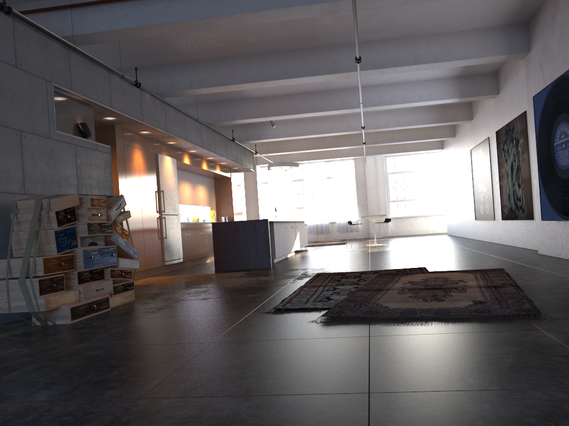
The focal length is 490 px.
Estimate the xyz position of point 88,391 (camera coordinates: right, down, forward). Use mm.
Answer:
(-1116, 868, 2534)

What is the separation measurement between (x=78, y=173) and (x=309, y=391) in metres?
5.24

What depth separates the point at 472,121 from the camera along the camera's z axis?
1424 centimetres

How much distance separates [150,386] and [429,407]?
4.66 ft

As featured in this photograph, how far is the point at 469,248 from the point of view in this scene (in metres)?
11.3

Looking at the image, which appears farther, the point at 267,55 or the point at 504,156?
the point at 504,156

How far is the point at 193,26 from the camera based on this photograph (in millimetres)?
6412

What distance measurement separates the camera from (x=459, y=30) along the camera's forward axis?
8.53m

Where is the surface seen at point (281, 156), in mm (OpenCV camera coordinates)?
(-1012, -2847, 20687)

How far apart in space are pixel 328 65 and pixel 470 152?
7.37 metres

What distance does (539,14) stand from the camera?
25.7 feet

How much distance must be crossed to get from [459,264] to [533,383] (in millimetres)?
5633

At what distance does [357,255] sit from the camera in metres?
11.3

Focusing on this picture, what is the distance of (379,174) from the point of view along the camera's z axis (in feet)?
75.1

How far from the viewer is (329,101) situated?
11752 millimetres

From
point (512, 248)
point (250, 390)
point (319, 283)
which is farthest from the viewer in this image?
point (512, 248)

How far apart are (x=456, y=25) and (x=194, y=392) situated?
7850 millimetres

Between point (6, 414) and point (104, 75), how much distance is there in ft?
19.7

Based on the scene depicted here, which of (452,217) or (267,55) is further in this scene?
(452,217)

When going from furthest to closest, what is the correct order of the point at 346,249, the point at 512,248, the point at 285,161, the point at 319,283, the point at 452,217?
the point at 285,161 > the point at 452,217 > the point at 346,249 > the point at 512,248 > the point at 319,283

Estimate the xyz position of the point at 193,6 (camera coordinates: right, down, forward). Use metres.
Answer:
(-1.42, -2.73, 6.19)

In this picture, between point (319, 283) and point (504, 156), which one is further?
point (504, 156)

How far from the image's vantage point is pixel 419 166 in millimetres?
22933
